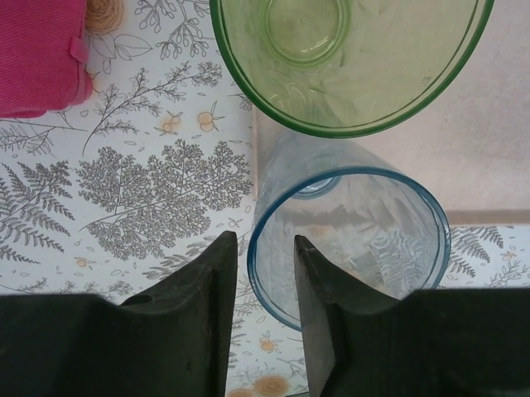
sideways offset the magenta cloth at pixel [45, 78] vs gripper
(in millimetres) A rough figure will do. 127mm to the left
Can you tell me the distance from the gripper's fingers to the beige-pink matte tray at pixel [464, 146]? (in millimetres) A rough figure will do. 203mm
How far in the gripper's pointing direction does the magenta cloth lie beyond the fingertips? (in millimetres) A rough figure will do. 89mm
